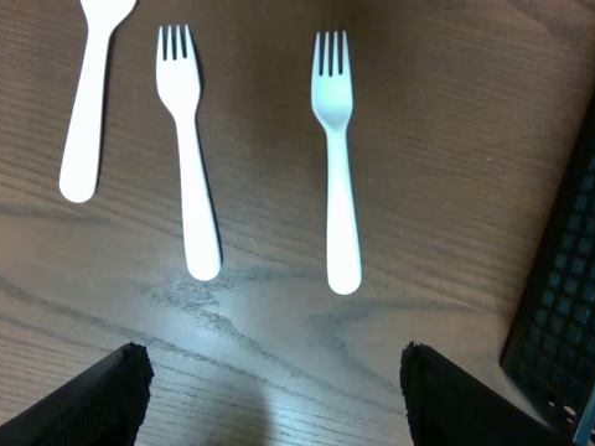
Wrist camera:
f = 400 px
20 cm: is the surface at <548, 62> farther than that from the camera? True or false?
true
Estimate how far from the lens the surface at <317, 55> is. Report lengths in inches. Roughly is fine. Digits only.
10
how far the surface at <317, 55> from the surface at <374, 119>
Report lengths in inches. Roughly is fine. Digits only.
2
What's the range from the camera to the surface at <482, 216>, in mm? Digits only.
271
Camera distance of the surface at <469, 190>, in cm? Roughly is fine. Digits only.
27
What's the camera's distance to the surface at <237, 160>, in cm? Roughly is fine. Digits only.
25
